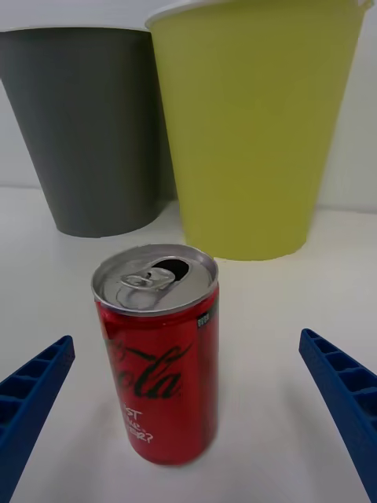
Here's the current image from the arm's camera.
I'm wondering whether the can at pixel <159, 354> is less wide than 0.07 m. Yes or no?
yes
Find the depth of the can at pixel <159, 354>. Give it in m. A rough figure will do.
Maybe 0.11 m.
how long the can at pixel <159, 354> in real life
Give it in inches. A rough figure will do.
It's 4 in long.
